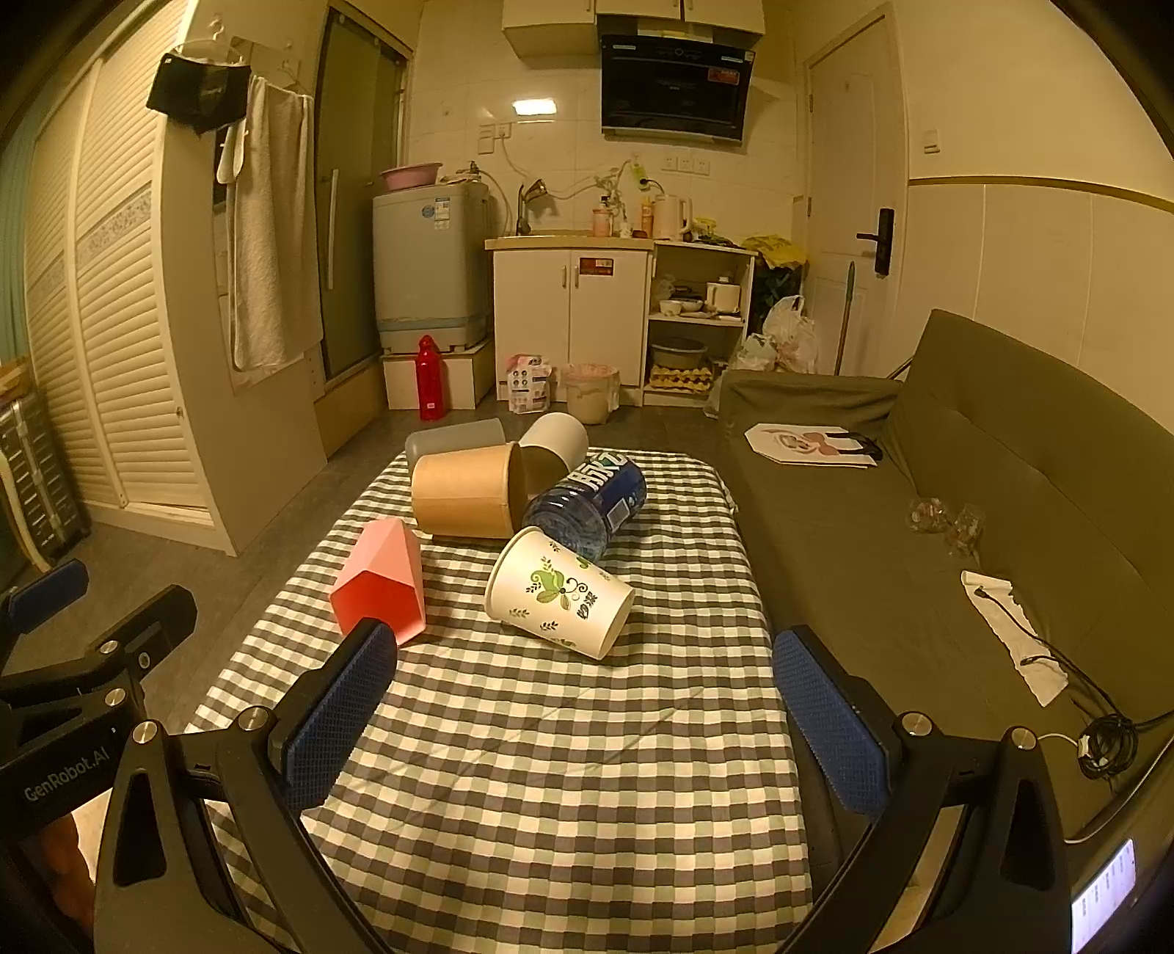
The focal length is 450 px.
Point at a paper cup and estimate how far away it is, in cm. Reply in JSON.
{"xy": [548, 591], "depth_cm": 27.2}
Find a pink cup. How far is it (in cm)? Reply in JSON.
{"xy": [381, 577], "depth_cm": 26.2}
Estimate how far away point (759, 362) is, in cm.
192.9
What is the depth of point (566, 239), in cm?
177.4
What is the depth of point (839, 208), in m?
1.458
